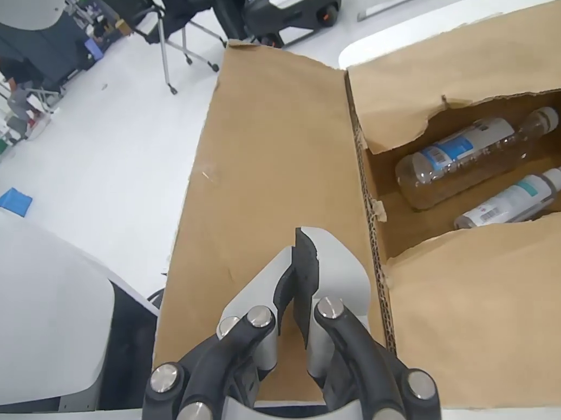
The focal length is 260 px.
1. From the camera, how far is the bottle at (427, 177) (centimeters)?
About 28.1 cm
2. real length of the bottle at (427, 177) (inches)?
About 7.4 in
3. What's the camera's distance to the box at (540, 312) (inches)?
About 4.8 in
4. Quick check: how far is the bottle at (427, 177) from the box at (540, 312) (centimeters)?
About 19.5 cm
